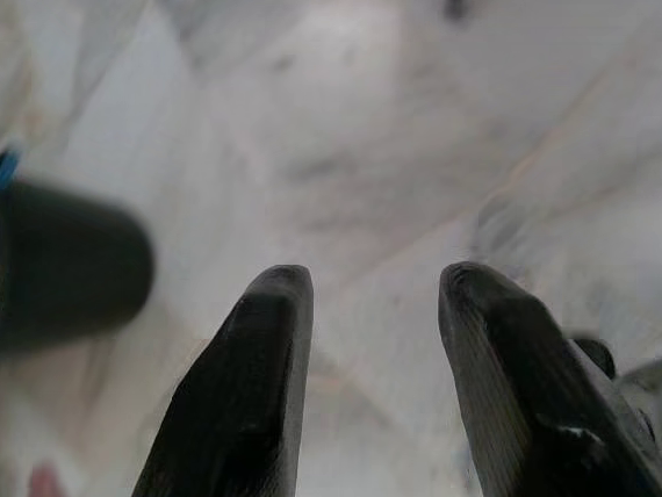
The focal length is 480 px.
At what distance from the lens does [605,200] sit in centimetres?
55.7

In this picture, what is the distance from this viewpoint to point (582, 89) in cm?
56.4

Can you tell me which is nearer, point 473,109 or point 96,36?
point 473,109

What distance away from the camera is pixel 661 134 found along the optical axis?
1.769 ft

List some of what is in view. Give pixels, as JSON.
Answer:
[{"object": "black rubbish bin", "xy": [66, 276]}]

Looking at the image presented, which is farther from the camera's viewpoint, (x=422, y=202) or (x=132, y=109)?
(x=132, y=109)

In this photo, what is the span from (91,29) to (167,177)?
0.308 metres

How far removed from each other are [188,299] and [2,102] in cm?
54.1

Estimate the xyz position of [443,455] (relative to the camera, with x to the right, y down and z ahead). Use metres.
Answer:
(0.149, 0.276, 0.622)

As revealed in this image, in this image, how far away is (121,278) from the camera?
78.0cm

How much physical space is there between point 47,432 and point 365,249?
0.725 meters

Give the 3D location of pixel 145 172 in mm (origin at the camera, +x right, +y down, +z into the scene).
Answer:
(-322, -133, 822)

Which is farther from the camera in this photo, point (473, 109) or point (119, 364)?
point (119, 364)

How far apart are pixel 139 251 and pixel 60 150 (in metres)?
0.268

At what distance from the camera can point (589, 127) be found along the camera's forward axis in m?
0.562

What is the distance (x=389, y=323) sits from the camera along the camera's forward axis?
645mm

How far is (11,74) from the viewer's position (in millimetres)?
899

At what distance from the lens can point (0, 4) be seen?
0.897m
